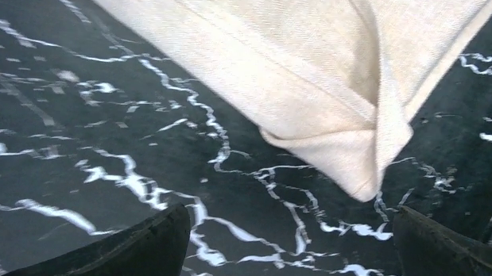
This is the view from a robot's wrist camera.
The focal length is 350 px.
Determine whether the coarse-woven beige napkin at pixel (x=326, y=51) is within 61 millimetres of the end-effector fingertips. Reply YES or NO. NO
